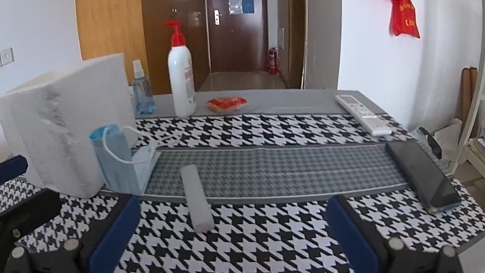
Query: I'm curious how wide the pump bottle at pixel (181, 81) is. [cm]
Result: 5.2 cm
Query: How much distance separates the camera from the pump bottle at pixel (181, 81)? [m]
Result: 0.425 m
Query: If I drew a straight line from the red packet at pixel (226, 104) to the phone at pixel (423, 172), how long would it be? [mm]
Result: 388 mm
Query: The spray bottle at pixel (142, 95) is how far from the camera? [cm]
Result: 47.6 cm
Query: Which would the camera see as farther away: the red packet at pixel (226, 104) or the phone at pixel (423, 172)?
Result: The red packet
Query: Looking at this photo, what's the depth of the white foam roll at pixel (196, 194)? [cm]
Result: 25.1 cm
